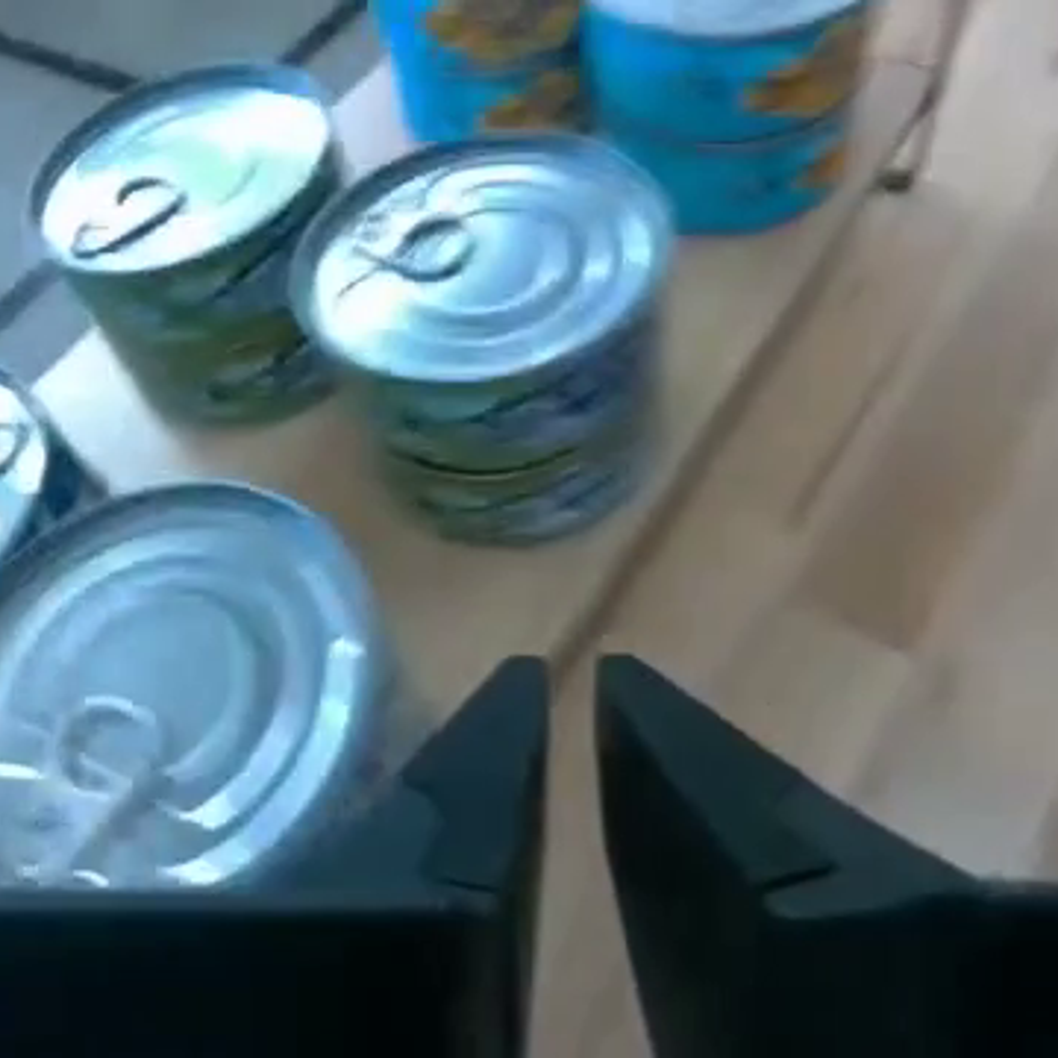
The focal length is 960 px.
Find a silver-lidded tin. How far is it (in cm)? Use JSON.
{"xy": [480, 263], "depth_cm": 21.3}
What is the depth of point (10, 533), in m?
0.190
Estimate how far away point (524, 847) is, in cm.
6.5
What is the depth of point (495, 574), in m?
0.242
